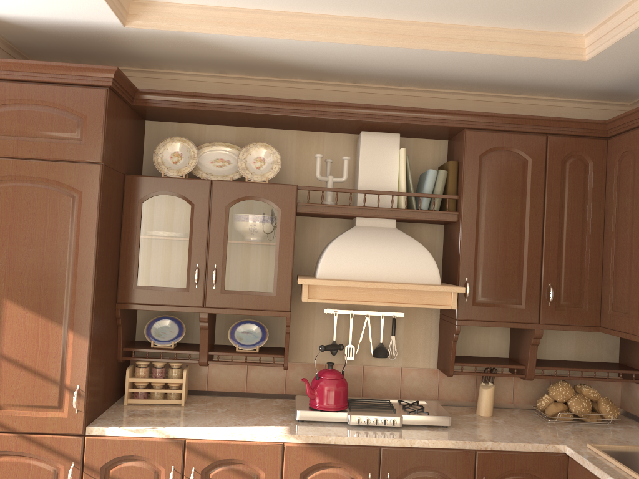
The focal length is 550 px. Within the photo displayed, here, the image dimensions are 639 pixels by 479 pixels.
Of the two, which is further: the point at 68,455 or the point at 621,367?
the point at 621,367

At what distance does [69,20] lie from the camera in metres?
2.28

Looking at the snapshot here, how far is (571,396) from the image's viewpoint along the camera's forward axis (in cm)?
273

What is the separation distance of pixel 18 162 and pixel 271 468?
5.35ft

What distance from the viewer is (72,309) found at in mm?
2261

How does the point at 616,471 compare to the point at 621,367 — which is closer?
the point at 616,471

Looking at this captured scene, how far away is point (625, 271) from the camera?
251 cm

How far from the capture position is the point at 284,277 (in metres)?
2.60

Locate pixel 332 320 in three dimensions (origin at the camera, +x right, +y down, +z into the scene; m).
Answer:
(0.07, 0.43, 2.91)

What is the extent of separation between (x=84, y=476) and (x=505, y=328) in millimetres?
2132

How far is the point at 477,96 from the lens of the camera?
296 centimetres

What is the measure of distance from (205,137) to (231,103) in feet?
1.22

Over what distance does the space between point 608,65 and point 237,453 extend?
2325 mm

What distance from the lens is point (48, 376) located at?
225 cm

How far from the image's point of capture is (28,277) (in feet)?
7.41

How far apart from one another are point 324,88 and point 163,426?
1.82 m

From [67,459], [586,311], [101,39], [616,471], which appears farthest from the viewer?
[586,311]

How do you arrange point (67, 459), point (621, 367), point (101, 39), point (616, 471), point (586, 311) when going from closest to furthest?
point (616, 471) → point (67, 459) → point (101, 39) → point (586, 311) → point (621, 367)

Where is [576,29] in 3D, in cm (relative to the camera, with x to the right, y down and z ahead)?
(109, -89, 234)

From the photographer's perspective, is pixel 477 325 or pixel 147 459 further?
pixel 477 325

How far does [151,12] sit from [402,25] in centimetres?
106

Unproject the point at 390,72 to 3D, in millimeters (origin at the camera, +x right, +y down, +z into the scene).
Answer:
(346, -817, 2700)

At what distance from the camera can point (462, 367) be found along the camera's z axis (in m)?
2.73
